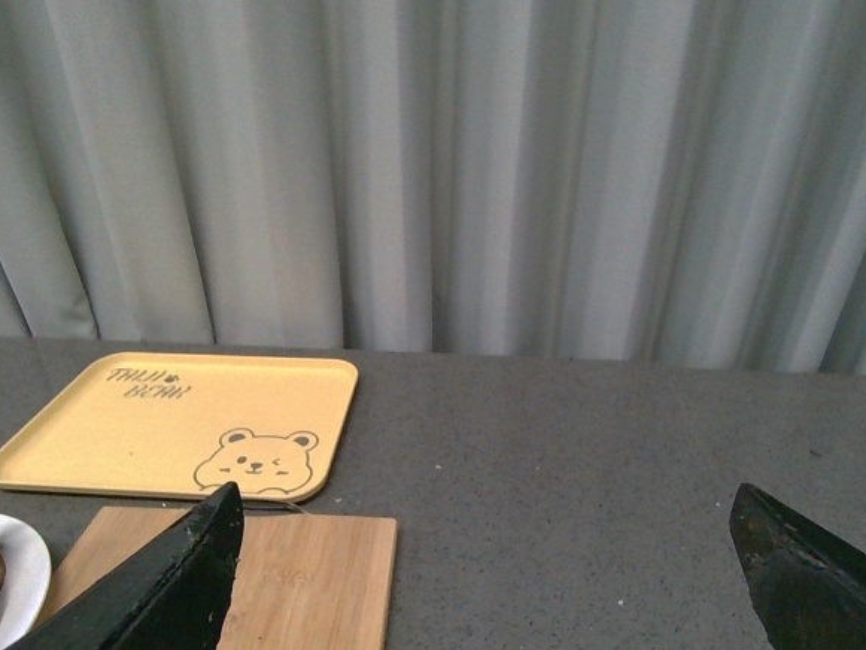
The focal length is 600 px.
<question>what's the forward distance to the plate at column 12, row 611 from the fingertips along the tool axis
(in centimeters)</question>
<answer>18.0</answer>
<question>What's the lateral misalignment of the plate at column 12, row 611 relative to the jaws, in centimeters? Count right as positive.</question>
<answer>-28.4</answer>
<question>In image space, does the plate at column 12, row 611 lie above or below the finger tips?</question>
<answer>below</answer>
